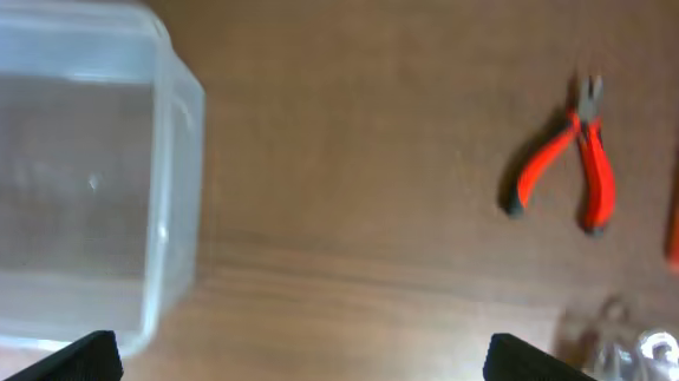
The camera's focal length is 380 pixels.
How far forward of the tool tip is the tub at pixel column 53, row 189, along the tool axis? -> 214 millimetres
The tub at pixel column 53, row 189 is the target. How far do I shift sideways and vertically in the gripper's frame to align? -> 199 millimetres to the left; 40 millimetres down
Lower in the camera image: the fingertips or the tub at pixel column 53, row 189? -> the fingertips
